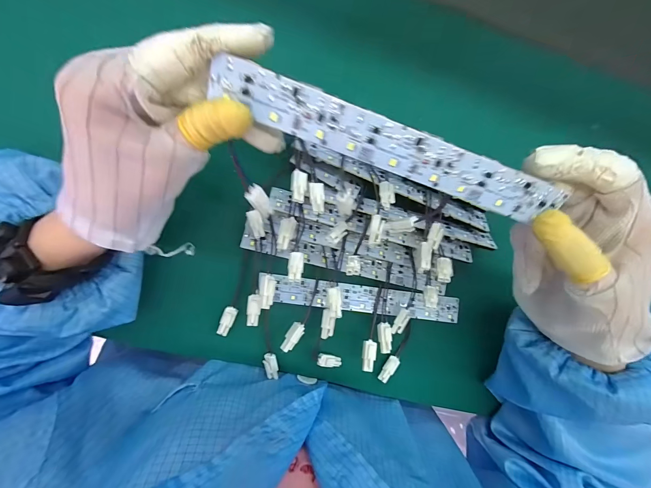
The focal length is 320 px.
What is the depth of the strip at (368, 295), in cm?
29.6
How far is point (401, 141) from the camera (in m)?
0.158
